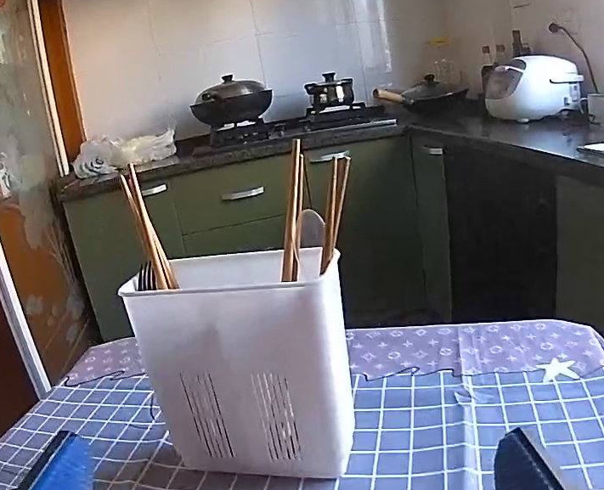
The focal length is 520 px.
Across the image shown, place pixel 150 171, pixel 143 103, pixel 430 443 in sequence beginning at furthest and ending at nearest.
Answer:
pixel 143 103 → pixel 150 171 → pixel 430 443

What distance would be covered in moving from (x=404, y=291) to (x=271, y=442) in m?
1.762

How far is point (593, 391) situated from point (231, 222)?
5.133ft

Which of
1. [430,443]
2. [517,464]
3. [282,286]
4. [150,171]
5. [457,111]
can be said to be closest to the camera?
[517,464]

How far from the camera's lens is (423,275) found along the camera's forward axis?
2.043 metres

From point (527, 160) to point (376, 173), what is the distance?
0.815 m

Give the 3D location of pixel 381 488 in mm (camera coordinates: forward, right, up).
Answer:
(335, 56, -169)

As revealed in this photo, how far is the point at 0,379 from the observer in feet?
4.267

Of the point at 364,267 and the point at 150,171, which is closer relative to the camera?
the point at 150,171

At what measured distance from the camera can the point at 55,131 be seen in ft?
6.044

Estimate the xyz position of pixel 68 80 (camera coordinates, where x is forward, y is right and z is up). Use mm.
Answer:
(2039, -1001, 737)

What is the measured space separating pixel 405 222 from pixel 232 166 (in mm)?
679

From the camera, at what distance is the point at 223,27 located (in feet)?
7.077

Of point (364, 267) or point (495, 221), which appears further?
point (364, 267)

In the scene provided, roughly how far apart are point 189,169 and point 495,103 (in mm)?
1052

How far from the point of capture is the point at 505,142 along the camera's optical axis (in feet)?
3.999

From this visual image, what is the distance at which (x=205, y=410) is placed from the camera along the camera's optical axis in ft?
1.152

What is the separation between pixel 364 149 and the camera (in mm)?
1855

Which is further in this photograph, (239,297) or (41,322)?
(41,322)

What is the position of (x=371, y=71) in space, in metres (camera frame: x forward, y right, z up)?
(2.308, 0.320, 0.801)

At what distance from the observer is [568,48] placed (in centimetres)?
158.5

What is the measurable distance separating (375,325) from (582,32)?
1.376 meters

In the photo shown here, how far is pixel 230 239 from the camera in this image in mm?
1873
